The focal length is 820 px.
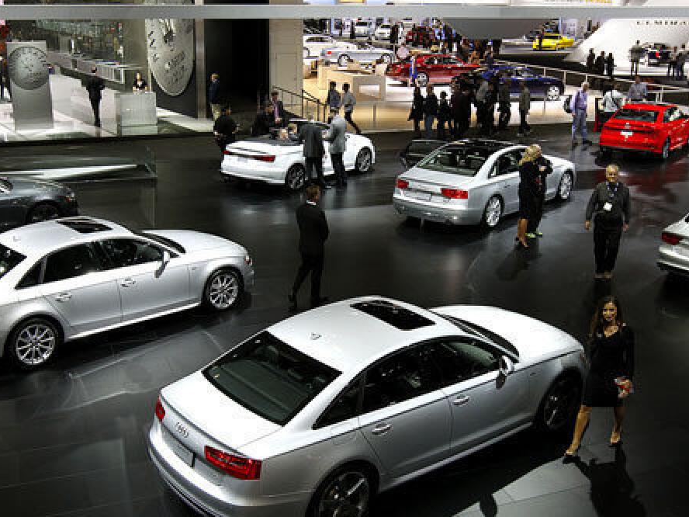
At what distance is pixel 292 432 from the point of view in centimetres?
576

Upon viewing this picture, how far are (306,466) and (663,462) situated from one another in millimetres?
3518

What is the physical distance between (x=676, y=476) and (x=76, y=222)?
7071mm

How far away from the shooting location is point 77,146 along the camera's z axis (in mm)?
21313

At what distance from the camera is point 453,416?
6615 mm

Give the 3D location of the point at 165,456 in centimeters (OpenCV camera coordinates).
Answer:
(-134, 148, 610)

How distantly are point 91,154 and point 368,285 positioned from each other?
34.4 feet

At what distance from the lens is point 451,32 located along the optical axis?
49231mm

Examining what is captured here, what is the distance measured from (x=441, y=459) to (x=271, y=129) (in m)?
13.0

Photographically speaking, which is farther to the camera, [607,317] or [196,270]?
[196,270]

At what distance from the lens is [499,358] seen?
275 inches

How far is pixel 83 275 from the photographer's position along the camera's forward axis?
9.03 m

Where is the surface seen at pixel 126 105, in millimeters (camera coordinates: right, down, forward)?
(-6011, -4210, 22523)

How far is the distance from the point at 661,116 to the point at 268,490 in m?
18.1

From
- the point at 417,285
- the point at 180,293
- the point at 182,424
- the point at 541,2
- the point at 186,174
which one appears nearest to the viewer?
the point at 182,424

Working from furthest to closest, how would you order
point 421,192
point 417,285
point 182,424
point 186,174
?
point 186,174 → point 421,192 → point 417,285 → point 182,424

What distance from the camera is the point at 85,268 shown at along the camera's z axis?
9.08m

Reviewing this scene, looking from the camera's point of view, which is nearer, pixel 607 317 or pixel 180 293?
pixel 607 317

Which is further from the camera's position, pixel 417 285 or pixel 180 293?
pixel 417 285

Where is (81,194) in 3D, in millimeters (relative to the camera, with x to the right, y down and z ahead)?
(-5235, -1276, 16251)

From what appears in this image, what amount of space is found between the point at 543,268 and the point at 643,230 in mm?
3275

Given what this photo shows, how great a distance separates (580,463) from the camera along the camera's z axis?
7.25 meters

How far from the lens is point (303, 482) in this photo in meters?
5.73
